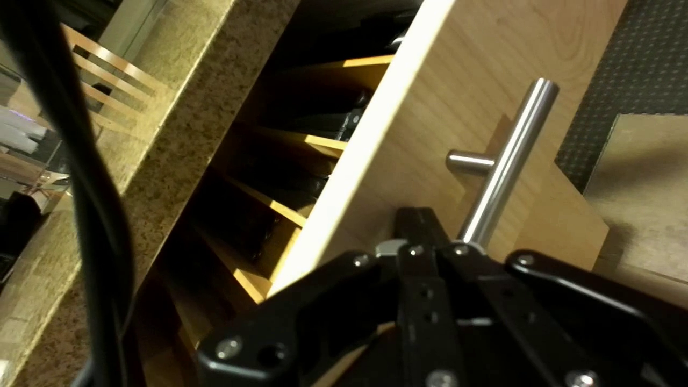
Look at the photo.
Does the gap between the lens and pixel (589, 112) exceed 0.5 meters? Return a boolean. -> true
What distance separates pixel (55, 164) from the camera? -> Around 0.564 meters.
Can you measure pixel (656, 266) to pixel (55, 164)? -> They're about 1.054 meters apart.
Say how far pixel (653, 22) is from pixel (589, 112). -> Approximately 0.270 meters.
What's the distance from my viewpoint to pixel (457, 131)? -> Maybe 0.184 meters.
Can you estimate how far pixel (457, 131) is from pixel (586, 358)? -> Roughly 0.125 meters.
How far does pixel (418, 82) lie from the point of view of this shot? -> 0.169 meters or so.
Distance of pixel (653, 22) from the lens? -> The camera is 0.996 meters from pixel (653, 22).
